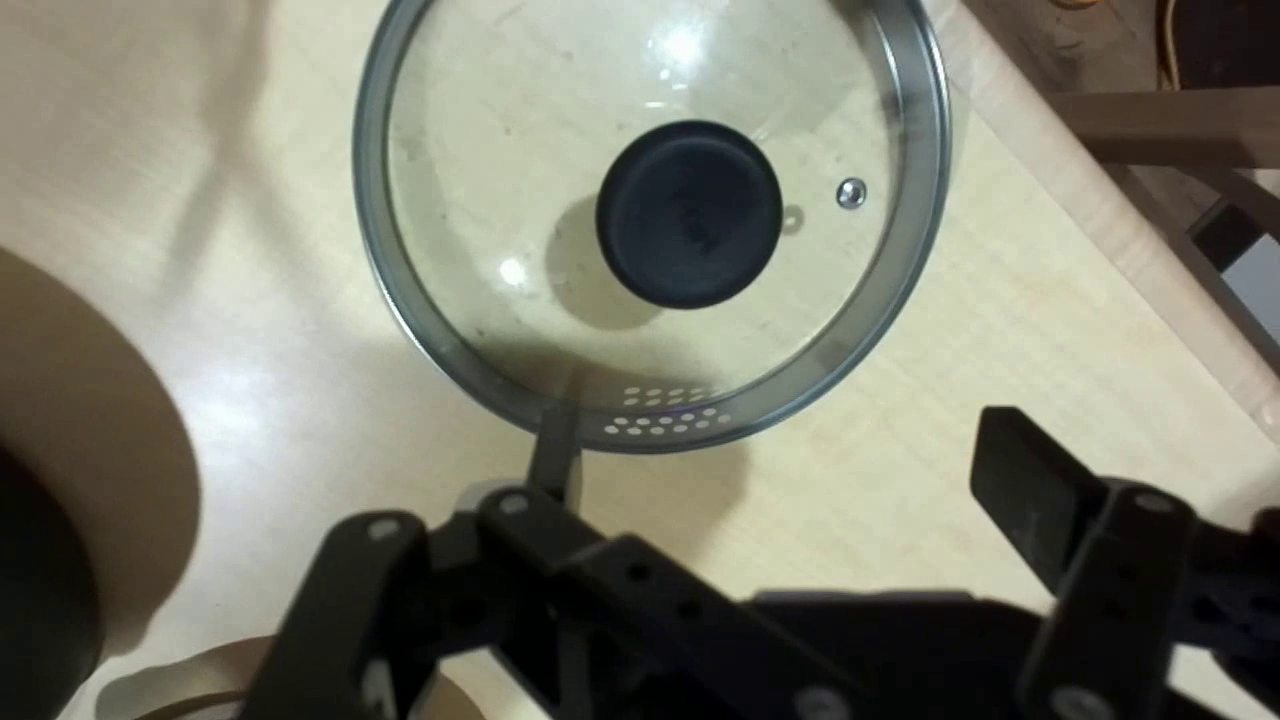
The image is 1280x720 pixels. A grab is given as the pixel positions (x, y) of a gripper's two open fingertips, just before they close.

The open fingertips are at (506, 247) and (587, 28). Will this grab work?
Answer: No

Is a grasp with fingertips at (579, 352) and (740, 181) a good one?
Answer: No

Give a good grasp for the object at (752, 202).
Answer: [[593, 290], [763, 113]]

